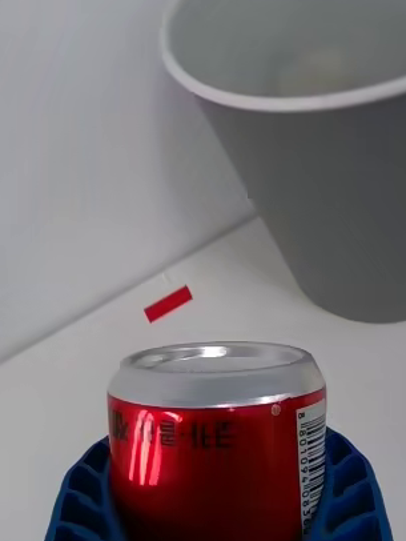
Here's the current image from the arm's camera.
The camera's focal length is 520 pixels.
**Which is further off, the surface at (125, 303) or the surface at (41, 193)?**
The surface at (125, 303)

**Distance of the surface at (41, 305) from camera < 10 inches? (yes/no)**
No

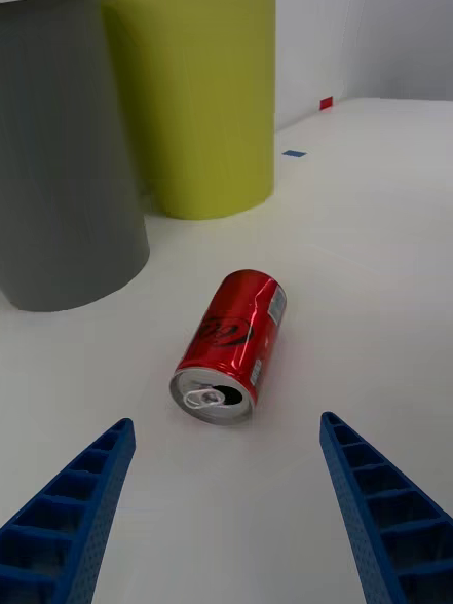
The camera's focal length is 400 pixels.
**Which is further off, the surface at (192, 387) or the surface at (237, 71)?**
The surface at (237, 71)

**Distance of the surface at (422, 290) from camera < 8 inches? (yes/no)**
No

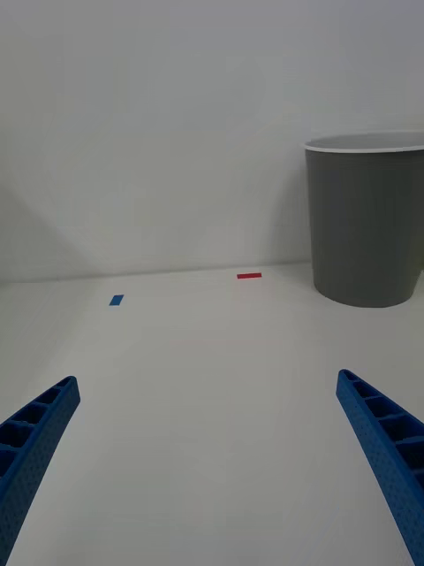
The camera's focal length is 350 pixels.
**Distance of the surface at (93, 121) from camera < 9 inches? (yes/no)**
No

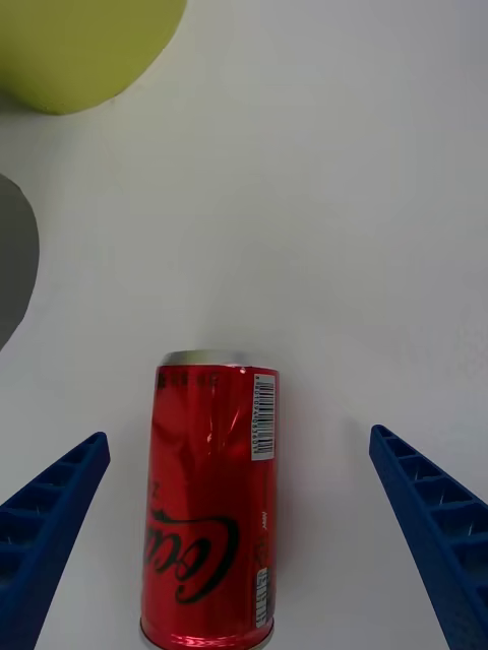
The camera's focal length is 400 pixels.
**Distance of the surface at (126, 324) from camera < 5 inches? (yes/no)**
No

